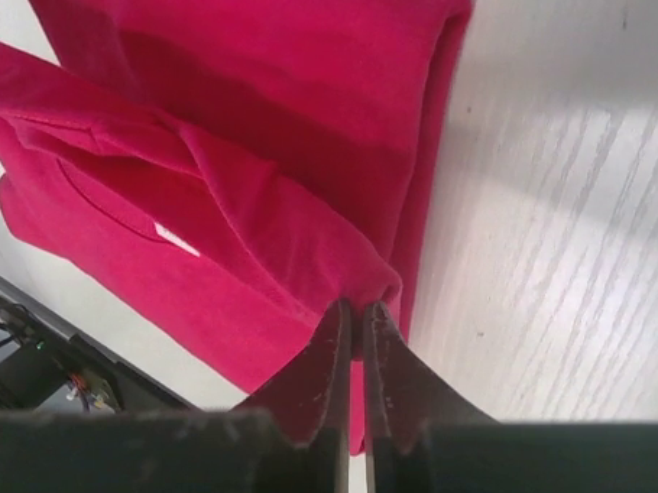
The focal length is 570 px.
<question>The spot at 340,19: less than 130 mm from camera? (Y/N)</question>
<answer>N</answer>
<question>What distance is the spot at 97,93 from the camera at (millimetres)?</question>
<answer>roughly 234 mm</answer>
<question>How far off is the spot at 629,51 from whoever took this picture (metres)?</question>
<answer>roughly 0.158 m</answer>
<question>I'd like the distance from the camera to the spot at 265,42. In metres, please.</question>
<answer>roughly 0.208 m</answer>
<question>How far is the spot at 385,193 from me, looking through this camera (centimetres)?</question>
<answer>roughly 21.2 cm</answer>
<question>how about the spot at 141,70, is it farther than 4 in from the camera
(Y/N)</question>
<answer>Y</answer>
